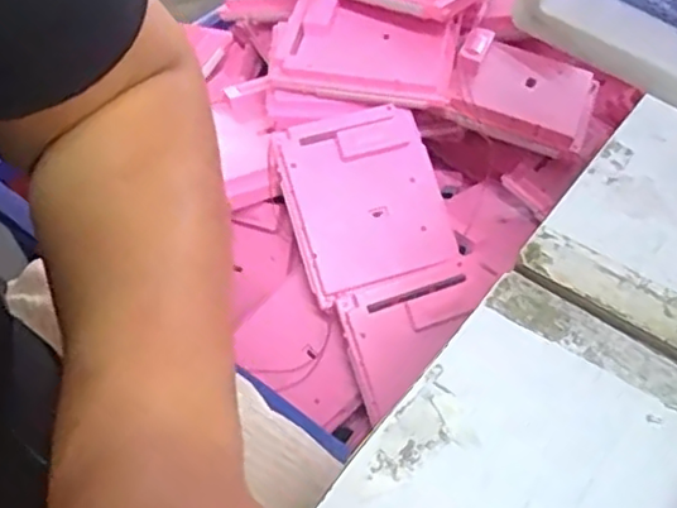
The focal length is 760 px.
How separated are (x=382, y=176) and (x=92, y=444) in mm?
485

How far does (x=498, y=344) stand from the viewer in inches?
13.81

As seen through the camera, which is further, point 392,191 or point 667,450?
point 392,191

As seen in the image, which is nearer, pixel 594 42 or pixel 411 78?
pixel 594 42

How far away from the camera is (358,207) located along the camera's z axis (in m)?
0.66

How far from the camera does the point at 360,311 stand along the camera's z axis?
0.63 metres

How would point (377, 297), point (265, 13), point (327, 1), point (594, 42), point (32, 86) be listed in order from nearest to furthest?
point (32, 86) → point (594, 42) → point (377, 297) → point (327, 1) → point (265, 13)

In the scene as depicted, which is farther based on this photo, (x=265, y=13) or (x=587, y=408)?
(x=265, y=13)

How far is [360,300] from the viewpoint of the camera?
24.76 inches

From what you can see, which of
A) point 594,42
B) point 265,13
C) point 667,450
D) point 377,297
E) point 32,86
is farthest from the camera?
point 265,13

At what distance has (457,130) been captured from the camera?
2.514 ft

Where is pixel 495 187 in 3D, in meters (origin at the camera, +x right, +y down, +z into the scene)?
(0.163, -0.069, 0.776)

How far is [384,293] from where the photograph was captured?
63.1cm

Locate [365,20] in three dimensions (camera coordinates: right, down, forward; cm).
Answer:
(2.6, -22.0, 71.8)

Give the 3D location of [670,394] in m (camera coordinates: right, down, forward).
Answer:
(0.149, 0.063, 0.332)

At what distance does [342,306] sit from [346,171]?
0.12 meters

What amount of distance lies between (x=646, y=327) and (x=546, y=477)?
90 mm

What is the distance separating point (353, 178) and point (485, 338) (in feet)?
1.10

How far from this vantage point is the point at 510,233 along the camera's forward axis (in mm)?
720

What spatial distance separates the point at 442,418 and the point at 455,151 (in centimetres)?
53.2

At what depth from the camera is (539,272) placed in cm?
36.7

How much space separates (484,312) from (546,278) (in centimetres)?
3.6

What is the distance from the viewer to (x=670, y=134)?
428 mm
